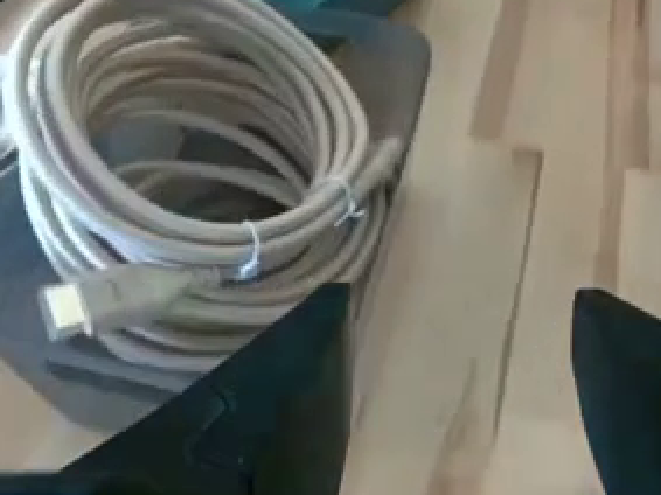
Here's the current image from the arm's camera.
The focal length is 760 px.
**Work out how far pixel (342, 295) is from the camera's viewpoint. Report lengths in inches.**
Roughly 4.1 in from the viewpoint.

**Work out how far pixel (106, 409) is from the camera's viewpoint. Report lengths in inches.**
Roughly 12.2 in from the viewpoint.

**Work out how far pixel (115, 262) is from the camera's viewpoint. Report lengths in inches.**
Roughly 9.9 in from the viewpoint.

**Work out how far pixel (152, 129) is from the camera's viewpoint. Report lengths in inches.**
Roughly 14.2 in from the viewpoint.

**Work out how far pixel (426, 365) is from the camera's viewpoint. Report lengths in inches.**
Roughly 13.1 in from the viewpoint.

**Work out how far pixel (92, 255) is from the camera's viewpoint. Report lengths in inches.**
Roughly 10.0 in from the viewpoint.

